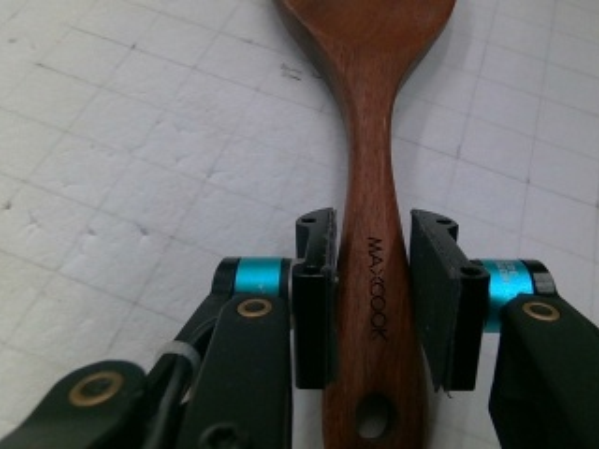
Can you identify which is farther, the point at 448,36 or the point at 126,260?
the point at 448,36

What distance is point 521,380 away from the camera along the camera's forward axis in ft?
0.190

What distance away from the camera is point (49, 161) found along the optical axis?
127 millimetres

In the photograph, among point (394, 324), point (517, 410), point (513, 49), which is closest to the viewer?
point (517, 410)

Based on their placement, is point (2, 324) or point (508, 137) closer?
point (2, 324)

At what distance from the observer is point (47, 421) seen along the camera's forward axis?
0.164 ft

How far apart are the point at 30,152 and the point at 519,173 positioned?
15.4cm

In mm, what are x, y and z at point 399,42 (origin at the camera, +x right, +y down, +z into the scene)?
(31, -56, 122)

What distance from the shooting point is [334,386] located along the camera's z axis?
0.080 meters

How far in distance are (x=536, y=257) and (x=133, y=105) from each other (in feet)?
0.445

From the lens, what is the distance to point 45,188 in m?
0.123

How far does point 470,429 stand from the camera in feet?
0.318

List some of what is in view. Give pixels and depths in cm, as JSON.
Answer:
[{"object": "handle", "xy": [367, 141], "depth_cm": 10.0}]

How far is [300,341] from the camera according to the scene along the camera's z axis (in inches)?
2.86

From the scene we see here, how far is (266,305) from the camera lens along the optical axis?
68 mm

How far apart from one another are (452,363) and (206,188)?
85 millimetres

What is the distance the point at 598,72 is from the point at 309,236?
146 mm

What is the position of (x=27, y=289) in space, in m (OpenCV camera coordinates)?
(-0.071, 0.017, 0.111)
